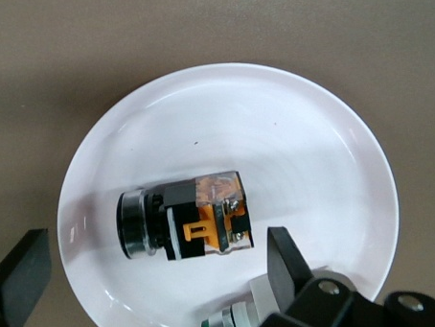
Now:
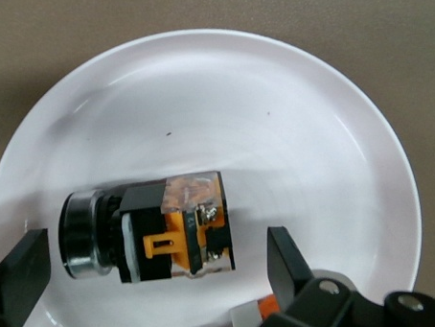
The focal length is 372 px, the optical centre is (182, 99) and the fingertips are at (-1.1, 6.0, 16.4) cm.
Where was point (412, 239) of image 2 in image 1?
[392, 219]
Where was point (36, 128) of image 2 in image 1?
[91, 144]
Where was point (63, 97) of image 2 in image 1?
[112, 119]
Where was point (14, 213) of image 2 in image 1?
[76, 211]
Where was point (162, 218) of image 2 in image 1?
[197, 210]
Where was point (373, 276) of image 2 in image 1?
[363, 250]
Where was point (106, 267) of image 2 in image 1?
[153, 249]
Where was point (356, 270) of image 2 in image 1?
[350, 246]
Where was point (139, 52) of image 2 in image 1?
[169, 82]
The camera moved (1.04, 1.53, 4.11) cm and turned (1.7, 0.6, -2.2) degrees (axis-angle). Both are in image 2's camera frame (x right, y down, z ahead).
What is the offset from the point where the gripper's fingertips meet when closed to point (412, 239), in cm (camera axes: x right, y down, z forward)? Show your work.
In image 1: (392, 219)
Lens distortion: small
With the camera's turn undone = (392, 219) rotated by (-1.7, -0.6, 2.2) degrees = (384, 239)
Disparity in x = 384 - 412 = -28 px
Pixels from centre = 384 - 182 = 202 px
Depth = (focal length · move right - pixels from centre · move ahead) / disparity = (372 · 1.04 - 202 · 4.11) / (-28) = (386.88 - 830.22) / (-28) = -443.34 / (-28) = 15.8 cm
Right of the camera = (x - centre x) · depth / focal length = (412 - 182) · 15.8 / 372 = 9.8 cm
Down from the camera = (y - centre y) · depth / focal length = (239 - 99) · 15.8 / 372 = 5.9 cm
From the fingertips = (right, down, depth) - fingertips = (9.8, 5.9, 15.8) - (-1.1, 6.0, 16.4) = (10.9, -0.1, -0.6) cm
Between the fingers? no
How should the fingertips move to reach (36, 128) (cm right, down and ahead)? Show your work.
In image 1: (91, 144)
Lens distortion: small
With the camera's turn undone = (91, 144) rotated by (-1.7, -0.6, 2.2) degrees = (85, 152)
Disparity in x = 85 - 36 = 49 px
Pixels from centre = 85 - 182 = -97 px
Depth = (focal length · move right - pixels from centre · move ahead) / disparity = (372 · 1.04 - (-97) · 4.11) / 49 = (386.88 - (-398.67)) / 49 = 785.55 / 49 = 16.0 cm
Right of the camera = (x - centre x) · depth / focal length = (36 - 182) · 16.0 / 372 = -6.3 cm
Down from the camera = (y - centre y) · depth / focal length = (128 - 99) · 16.0 / 372 = 1.2 cm
From the fingertips = (right, down, depth) - fingertips = (-6.3, 1.2, 16.0) - (-1.1, 6.0, 16.4) = (-5.2, -4.8, -0.4) cm
Between the fingers? no
